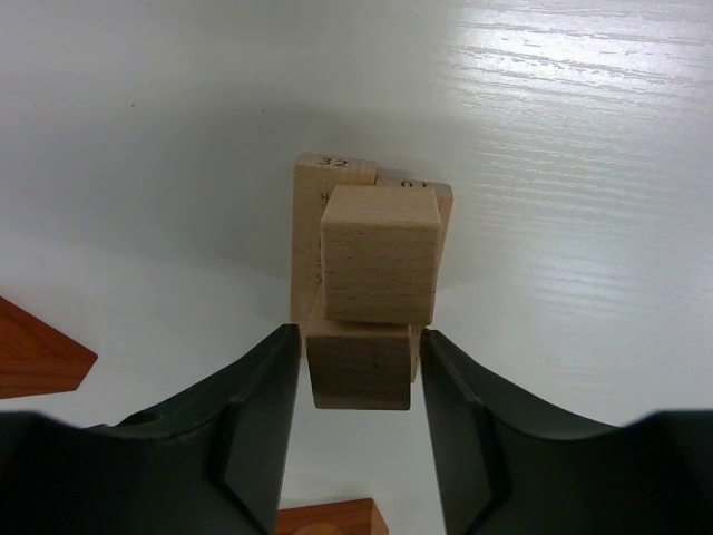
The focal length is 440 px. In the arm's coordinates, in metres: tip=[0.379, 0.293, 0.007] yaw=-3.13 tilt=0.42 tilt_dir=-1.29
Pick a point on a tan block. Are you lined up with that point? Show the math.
Tan block: at (360, 361)
Where the gripper would land: (356, 336)
Error right in the image ≈ 0.004 m
Error up in the image ≈ 0.007 m, ignoring height (the point only appears below the landing spot because of the viewpoint)
Image right, in the arm's axes = (cos(yaw), sin(yaw)) = (cos(-3.13), sin(-3.13)) = (-1.000, -0.012)
Image up, in the arm's axes = (-sin(yaw), cos(yaw)) = (0.012, -1.000)
Move = error right × image right + error up × image up = 0.004 × (-1.000, -0.012) + 0.007 × (0.012, -1.000) = (-0.004, -0.007) m
New position = tip + move = (0.379, 0.293) + (-0.004, -0.007) = (0.375, 0.286) m
Distance to move = √((-0.004)² + (-0.007)²) = 0.008 m
Lined up (within 0.02 m)? 0.008 < 0.02, so yes
